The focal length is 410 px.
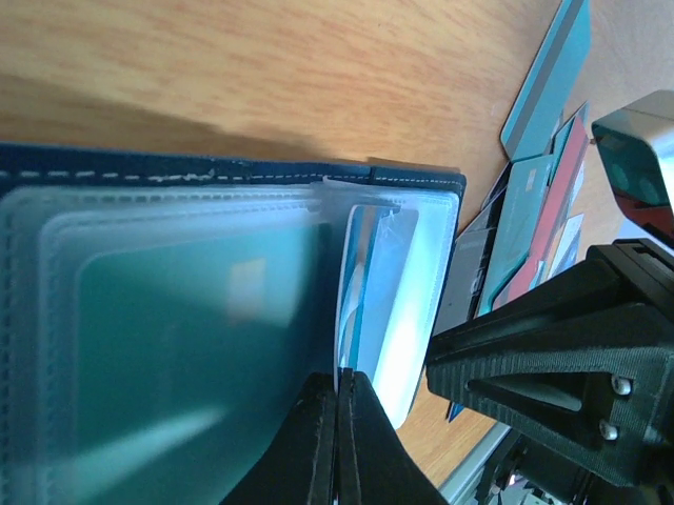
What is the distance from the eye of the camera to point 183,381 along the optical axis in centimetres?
8.1

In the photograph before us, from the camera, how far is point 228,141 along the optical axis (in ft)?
0.253

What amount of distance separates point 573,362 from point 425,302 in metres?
0.050

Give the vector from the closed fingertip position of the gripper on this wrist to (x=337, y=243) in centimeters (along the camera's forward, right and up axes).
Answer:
(1.0, 0.0, 3.5)

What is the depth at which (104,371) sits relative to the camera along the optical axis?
0.069 meters

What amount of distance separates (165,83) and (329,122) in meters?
0.039

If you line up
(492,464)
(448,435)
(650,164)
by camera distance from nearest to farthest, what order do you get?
(650,164) < (448,435) < (492,464)

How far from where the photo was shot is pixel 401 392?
0.152 metres

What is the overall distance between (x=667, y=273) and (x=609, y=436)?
6.4 centimetres

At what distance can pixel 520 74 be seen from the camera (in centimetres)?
16.3

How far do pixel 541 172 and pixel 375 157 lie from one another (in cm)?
13.8

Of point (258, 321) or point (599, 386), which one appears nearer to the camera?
point (258, 321)

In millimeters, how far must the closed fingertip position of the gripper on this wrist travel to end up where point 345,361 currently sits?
14

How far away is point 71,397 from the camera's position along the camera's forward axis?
0.065 meters

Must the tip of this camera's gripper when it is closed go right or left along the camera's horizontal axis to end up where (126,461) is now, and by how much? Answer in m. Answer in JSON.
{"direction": "left", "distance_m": 0.039}

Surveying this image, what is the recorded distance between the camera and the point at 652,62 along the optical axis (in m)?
0.357

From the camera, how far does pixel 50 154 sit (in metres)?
0.057

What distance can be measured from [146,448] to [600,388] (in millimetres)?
144

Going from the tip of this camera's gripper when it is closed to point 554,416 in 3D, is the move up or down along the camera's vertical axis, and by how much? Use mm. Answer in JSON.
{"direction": "down", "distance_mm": 30}

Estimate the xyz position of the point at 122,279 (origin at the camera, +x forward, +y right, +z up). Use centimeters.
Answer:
(6.7, -3.5, -0.5)

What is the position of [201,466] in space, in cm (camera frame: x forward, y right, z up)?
(9.1, -3.0, -4.9)

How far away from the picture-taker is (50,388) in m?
0.063

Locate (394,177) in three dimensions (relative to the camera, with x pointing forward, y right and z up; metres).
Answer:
(0.119, 0.018, 0.021)

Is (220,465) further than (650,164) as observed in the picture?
No

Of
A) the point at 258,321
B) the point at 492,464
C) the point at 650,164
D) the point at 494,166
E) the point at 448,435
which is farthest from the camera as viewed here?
the point at 492,464

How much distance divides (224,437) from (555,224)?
26.0cm

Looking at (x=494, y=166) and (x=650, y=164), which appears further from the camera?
(x=494, y=166)
